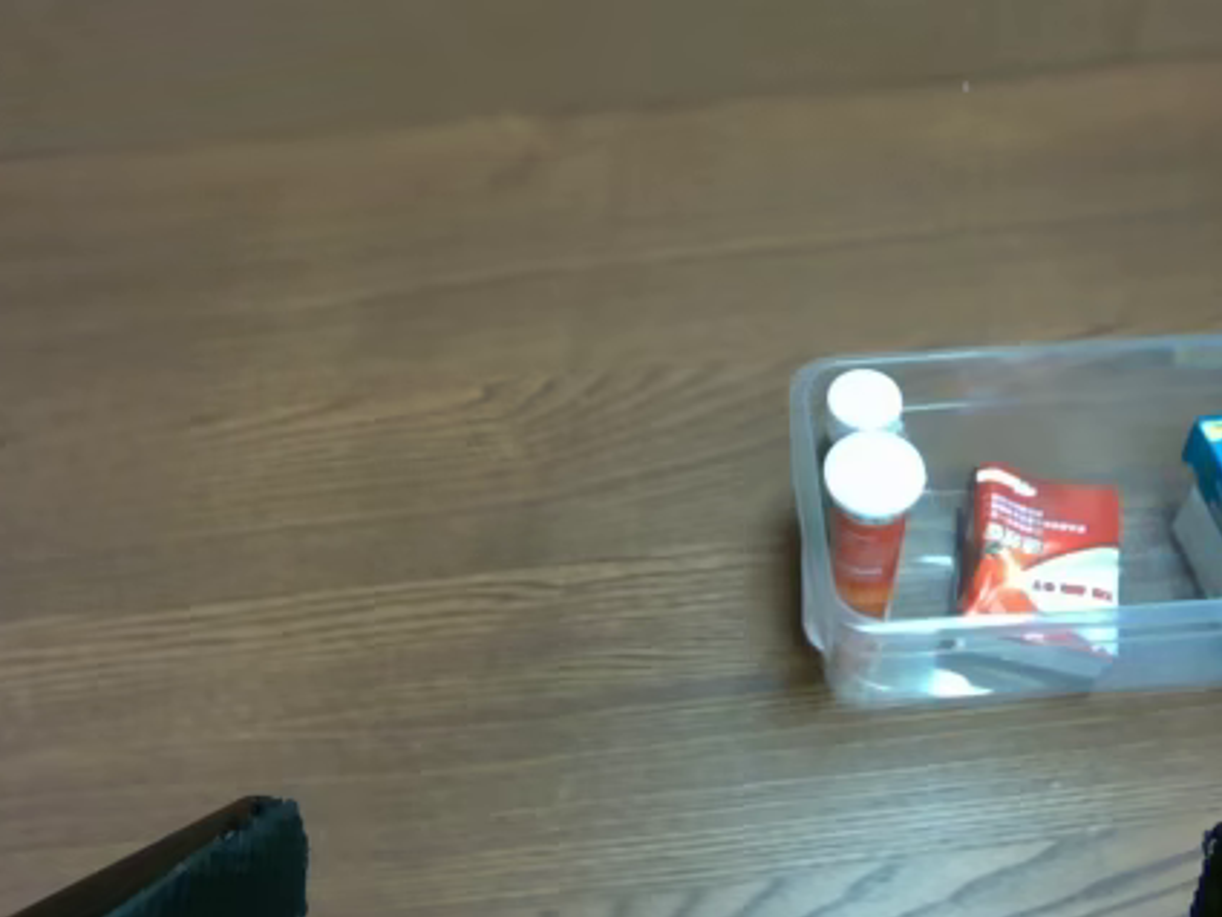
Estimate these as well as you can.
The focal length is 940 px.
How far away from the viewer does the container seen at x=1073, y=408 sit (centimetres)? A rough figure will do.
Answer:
around 43 cm
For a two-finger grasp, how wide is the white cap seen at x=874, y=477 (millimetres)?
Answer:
around 33 mm
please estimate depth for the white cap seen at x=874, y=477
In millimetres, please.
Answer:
around 321 mm
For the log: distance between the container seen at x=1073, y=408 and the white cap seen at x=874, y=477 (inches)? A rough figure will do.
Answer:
around 6 in
